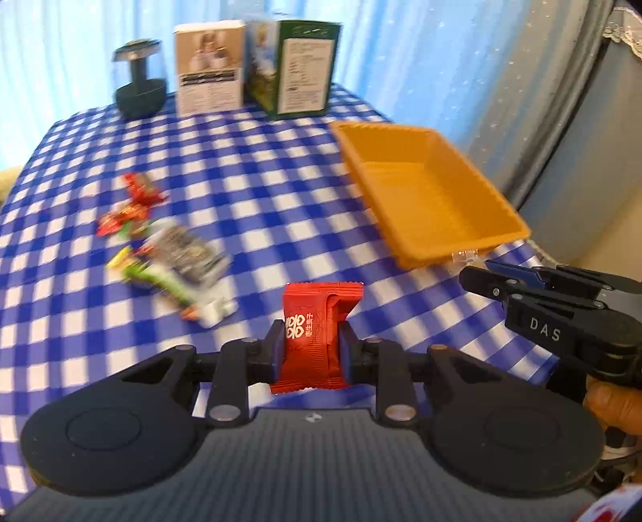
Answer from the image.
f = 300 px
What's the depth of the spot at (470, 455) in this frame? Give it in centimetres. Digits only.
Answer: 4.2
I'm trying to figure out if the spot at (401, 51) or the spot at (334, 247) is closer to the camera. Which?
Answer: spot at (334, 247)
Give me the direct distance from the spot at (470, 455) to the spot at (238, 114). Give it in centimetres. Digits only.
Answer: 61.9
